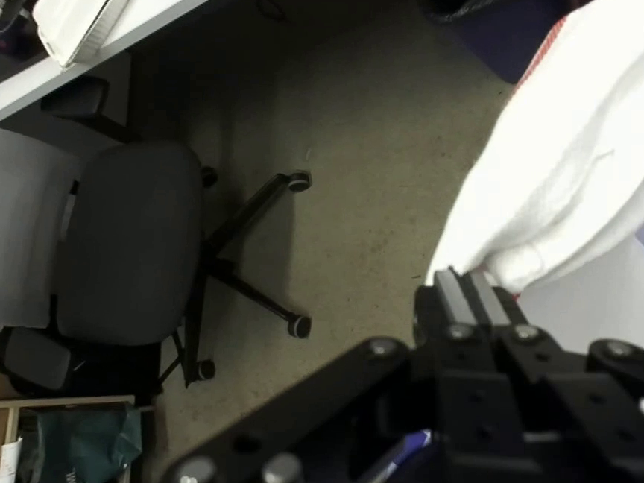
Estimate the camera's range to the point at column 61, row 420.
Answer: 1.69 m from the camera.
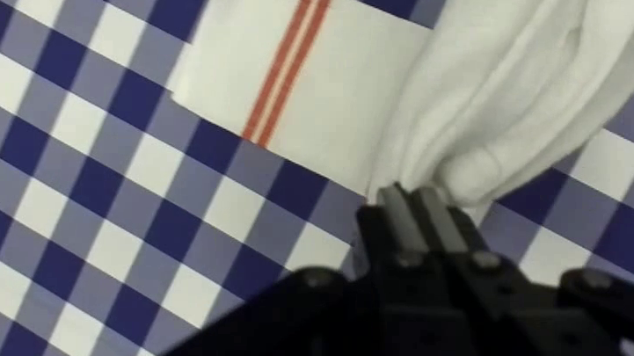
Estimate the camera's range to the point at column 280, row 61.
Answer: 0.54 m from the camera.
